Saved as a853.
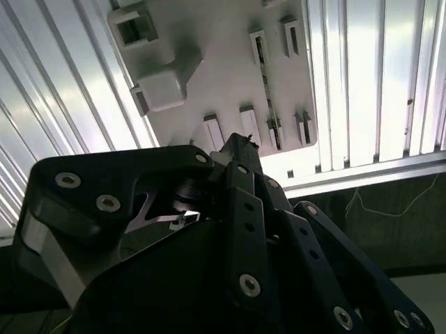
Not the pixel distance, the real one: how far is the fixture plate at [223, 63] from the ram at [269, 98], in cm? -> about 7.0 cm
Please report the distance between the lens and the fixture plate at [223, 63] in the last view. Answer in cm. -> about 31.8 cm
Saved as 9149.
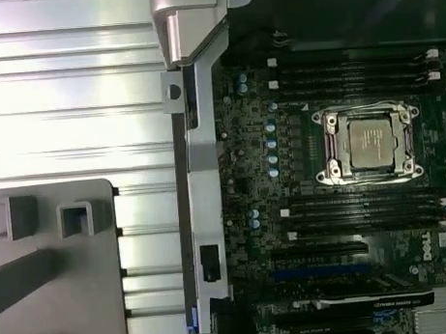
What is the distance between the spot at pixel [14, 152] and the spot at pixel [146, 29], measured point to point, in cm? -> about 17.5 cm
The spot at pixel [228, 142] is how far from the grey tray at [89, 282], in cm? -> about 18.6 cm
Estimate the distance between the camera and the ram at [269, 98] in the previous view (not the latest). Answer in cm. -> about 33.6 cm
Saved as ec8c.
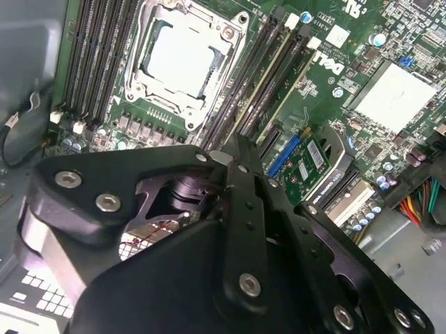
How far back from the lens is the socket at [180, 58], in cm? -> about 20.7 cm
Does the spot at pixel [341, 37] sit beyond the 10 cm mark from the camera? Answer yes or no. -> yes
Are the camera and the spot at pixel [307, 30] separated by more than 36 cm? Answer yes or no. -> no
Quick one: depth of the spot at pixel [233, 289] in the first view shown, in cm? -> about 6.1 cm
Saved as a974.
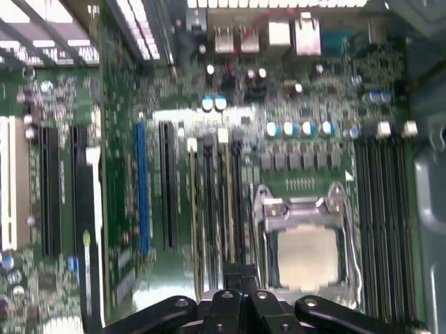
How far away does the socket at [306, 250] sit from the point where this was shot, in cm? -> about 19.5 cm
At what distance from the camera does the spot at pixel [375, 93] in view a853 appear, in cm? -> about 33.8 cm
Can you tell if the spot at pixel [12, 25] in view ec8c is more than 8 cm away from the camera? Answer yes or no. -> yes
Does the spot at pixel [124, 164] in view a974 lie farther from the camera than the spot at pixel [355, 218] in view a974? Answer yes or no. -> no
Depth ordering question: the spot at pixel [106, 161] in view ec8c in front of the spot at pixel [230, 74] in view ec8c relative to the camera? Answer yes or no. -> yes
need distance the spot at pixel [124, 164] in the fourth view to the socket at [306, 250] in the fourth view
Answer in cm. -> about 13.5 cm
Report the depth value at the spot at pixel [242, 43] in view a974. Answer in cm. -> about 19.1 cm
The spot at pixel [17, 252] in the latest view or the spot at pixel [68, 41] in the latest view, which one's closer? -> the spot at pixel [68, 41] in the latest view
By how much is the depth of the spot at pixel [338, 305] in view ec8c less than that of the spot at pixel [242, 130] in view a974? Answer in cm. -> 13.5 cm
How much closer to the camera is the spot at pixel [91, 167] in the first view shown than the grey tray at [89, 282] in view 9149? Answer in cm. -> 27.6 cm
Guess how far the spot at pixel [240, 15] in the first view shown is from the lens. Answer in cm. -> about 29.3 cm
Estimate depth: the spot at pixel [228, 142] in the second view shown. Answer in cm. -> about 35.4 cm
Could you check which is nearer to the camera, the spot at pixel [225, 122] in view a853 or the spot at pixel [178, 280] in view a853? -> the spot at pixel [178, 280] in view a853
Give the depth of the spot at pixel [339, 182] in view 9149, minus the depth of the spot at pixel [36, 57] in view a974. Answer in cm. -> 17.9 cm
